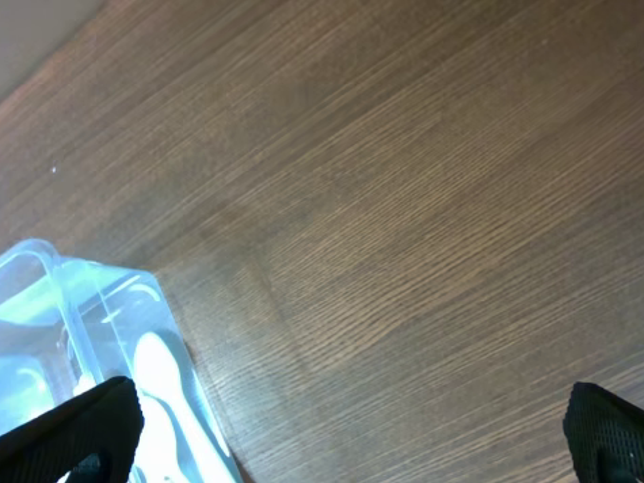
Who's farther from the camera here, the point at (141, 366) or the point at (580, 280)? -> the point at (141, 366)
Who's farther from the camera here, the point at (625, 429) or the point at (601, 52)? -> the point at (601, 52)
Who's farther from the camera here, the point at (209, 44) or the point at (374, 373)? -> the point at (209, 44)
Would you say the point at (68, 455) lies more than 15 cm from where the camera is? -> no
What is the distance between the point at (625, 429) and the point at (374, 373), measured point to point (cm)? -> ~22.2 cm
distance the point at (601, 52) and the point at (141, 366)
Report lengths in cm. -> ~38.5 cm
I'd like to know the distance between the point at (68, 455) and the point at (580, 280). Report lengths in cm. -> ~26.3 cm
